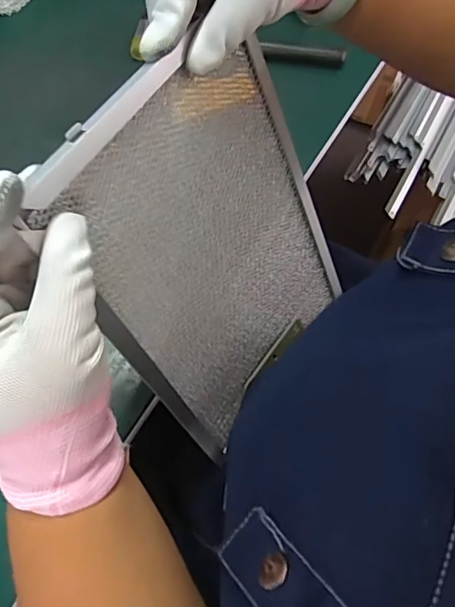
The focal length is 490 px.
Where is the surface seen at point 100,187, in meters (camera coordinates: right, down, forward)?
(-0.065, -0.061, 0.232)

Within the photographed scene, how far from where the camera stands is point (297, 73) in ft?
1.707

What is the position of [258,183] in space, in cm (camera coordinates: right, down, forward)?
(2.2, -9.6, 36.1)

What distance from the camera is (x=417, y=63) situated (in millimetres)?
333

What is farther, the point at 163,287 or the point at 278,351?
the point at 278,351

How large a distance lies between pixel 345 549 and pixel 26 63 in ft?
1.779

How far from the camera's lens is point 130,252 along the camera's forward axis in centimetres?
26.7

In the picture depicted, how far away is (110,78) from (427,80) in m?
0.311

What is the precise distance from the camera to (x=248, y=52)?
0.298 metres

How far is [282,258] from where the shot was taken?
425 millimetres

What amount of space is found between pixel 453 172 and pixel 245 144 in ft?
1.375

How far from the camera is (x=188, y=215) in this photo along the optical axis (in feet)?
0.987

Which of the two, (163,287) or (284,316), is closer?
(163,287)

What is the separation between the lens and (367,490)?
0.726 feet

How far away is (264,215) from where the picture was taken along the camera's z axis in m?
0.383

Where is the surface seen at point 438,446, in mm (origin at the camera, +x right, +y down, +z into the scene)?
(81, 51, 215)

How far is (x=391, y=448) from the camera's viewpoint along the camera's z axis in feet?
0.739

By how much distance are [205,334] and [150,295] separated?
0.086 m

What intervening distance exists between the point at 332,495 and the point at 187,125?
20.1cm

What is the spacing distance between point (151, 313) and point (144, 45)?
15.8cm
